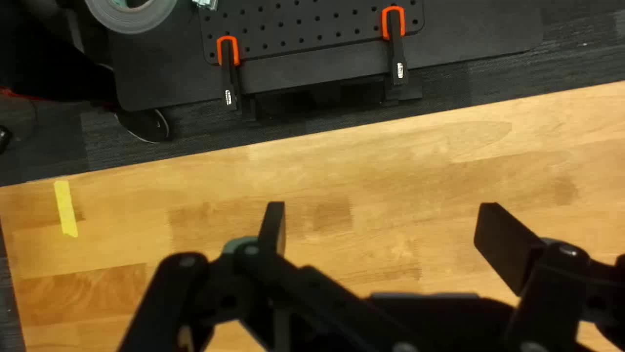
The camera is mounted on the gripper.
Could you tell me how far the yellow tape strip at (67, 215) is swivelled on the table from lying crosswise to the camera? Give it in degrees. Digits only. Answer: 81
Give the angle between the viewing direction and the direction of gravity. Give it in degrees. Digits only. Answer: 8
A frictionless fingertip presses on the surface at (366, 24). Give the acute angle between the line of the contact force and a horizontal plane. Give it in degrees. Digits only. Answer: 85
